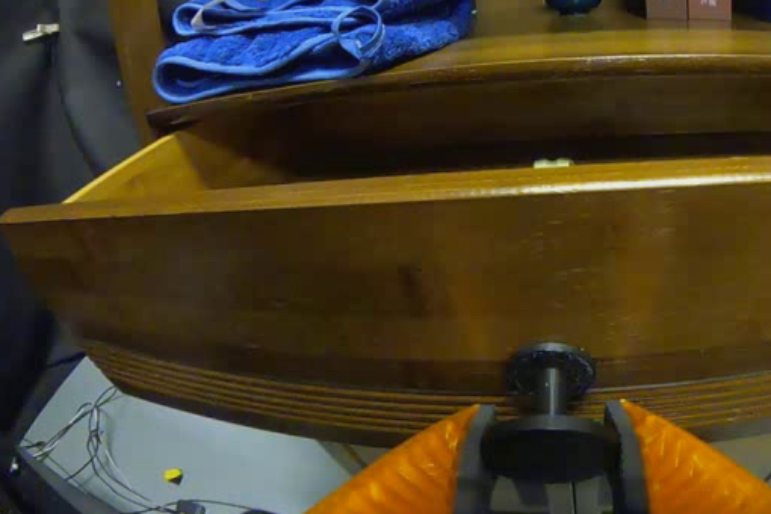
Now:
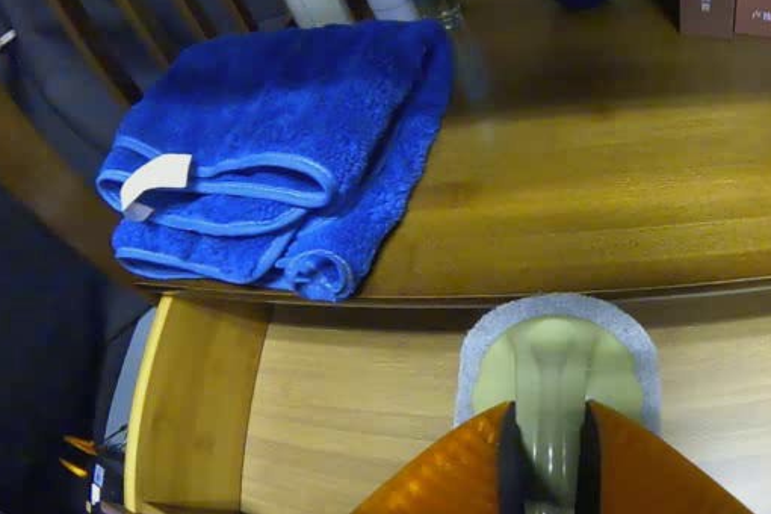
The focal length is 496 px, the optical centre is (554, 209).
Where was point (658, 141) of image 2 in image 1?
[628, 36]
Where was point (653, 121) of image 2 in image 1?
[625, 34]
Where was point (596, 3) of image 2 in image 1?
[584, 11]
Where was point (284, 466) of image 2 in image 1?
hidden
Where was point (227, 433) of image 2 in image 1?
hidden
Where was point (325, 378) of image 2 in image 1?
hidden
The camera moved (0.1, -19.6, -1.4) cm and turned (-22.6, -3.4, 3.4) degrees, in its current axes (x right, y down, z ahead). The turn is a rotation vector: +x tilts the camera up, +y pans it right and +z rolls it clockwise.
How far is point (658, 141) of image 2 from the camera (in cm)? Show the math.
Same point in image 1: (628, 36)
Lens distortion: too large to triangulate
Depth by eye ≈ 23.7 cm
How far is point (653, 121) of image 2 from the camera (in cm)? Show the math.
Same point in image 1: (625, 34)
Lens distortion: too large to triangulate
Depth by eye ≈ 24.8 cm
